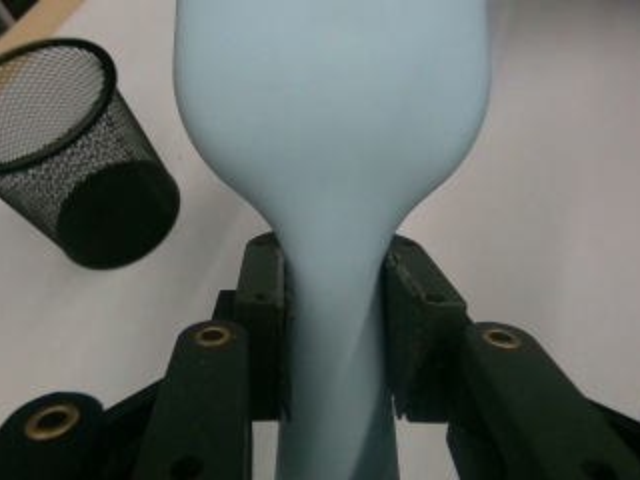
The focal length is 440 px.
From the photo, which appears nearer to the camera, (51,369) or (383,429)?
(383,429)

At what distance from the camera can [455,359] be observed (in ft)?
0.258

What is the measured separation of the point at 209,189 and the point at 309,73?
215 mm

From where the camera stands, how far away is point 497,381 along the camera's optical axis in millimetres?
63

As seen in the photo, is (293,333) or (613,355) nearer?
(293,333)

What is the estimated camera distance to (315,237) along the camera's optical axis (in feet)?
0.304

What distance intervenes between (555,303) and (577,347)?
23 millimetres

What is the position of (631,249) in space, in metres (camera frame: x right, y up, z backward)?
(0.165, -0.005, -0.241)

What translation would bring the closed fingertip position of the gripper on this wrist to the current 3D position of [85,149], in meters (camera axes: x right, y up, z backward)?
(-0.109, 0.049, -0.076)

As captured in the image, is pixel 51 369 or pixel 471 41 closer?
pixel 471 41

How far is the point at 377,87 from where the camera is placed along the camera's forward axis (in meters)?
0.083

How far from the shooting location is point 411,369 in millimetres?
79

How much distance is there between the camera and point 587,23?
32.9 cm

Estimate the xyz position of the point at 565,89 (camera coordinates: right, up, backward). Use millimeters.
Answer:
(164, 101, -301)

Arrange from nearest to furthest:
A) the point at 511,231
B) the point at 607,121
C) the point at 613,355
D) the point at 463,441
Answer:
the point at 463,441, the point at 613,355, the point at 511,231, the point at 607,121

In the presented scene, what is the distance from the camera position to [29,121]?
0.237 m

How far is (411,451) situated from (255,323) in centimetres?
15.8

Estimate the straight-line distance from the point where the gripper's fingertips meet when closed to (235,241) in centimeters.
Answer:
15.9

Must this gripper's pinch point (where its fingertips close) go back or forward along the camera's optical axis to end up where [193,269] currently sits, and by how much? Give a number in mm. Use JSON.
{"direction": "forward", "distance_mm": 142}

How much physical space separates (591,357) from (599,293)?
35 mm

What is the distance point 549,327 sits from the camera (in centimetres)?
22.4

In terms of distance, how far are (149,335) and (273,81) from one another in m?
0.196

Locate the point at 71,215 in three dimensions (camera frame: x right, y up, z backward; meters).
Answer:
(-0.127, 0.013, -0.212)

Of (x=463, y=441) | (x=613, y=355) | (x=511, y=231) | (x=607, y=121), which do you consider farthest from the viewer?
(x=607, y=121)

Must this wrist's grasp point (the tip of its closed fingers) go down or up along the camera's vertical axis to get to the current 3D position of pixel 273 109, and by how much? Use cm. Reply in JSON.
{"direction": "up", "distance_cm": 3.3}

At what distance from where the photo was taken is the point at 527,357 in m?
0.069

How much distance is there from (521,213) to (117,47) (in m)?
0.354
